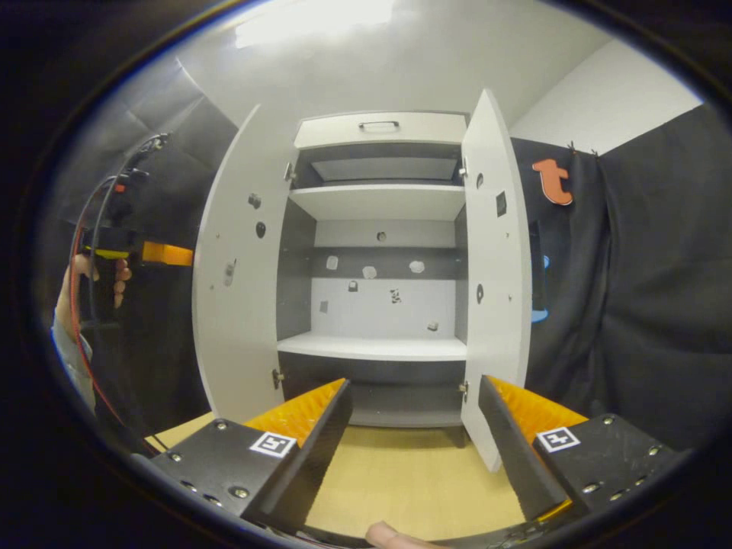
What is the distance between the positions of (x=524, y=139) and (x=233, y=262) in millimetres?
1321

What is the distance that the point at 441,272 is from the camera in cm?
79.9

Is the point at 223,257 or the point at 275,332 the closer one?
the point at 223,257

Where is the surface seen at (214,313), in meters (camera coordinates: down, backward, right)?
(0.068, -0.350, -0.258)

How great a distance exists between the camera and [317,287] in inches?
34.62

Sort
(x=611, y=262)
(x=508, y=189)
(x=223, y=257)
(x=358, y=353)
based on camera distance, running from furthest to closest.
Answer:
(x=611, y=262)
(x=358, y=353)
(x=223, y=257)
(x=508, y=189)

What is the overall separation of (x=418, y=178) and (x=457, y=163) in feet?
0.56

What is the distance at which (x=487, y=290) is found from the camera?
1.285 ft

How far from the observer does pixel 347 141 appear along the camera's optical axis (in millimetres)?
592

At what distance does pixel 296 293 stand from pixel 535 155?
1.23 m

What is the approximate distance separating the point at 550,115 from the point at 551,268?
1.57 meters

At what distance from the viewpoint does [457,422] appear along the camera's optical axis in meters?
0.50

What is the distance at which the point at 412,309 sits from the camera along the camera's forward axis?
31.84 inches

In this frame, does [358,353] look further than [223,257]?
Yes

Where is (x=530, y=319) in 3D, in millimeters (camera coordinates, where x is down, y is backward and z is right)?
(66, -253, 204)

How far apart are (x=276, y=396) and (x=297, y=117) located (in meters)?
0.84

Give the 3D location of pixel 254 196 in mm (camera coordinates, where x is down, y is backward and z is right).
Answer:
(-182, -453, -241)

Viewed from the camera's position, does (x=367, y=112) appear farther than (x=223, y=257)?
Yes

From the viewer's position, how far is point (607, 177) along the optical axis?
0.66 m

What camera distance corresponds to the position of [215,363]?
32.9cm

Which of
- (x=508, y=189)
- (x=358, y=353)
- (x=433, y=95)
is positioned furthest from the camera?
(x=433, y=95)

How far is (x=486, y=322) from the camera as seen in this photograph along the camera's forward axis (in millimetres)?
387

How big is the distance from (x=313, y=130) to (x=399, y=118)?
0.851ft
